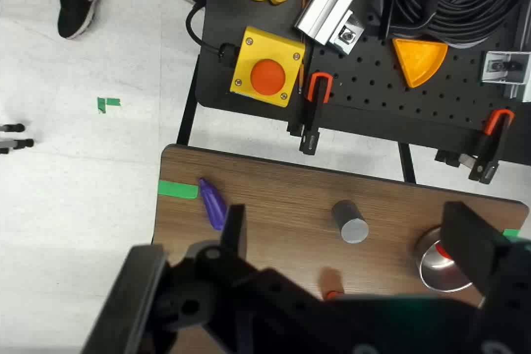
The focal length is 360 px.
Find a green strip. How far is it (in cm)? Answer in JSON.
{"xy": [169, 188], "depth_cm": 56.2}
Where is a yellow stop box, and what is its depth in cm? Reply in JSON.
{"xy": [270, 54], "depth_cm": 45.6}
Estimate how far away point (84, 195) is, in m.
1.304
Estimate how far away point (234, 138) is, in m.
1.265
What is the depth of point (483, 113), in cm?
53.9
